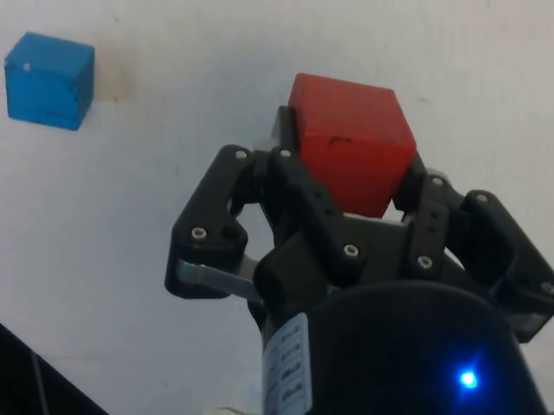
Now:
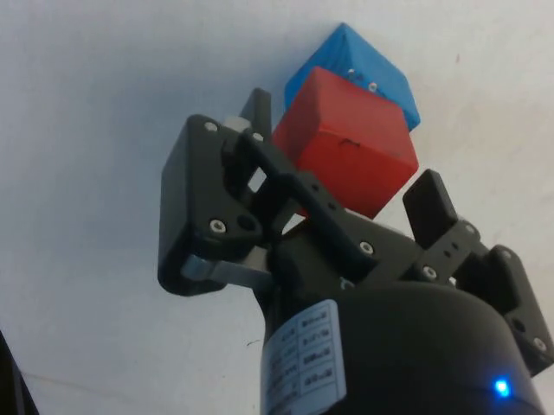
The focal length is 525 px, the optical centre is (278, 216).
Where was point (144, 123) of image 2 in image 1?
out of view
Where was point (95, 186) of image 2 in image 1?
out of view
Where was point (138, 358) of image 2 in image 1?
[112, 326]
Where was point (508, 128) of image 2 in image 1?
[198, 49]
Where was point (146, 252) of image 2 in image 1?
[47, 239]
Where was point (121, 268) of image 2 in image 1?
[43, 257]
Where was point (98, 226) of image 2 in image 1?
[5, 231]
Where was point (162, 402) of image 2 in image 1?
[158, 360]
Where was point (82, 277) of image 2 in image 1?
[25, 272]
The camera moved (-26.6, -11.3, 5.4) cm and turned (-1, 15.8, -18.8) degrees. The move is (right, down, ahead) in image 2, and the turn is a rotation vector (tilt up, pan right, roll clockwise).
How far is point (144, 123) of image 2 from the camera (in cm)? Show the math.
In image 1: out of view, so can't triangulate
Depth by eye ≈ 32.4 cm
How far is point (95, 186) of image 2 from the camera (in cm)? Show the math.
In image 1: out of view, so can't triangulate
Depth by eye ≈ 36.0 cm
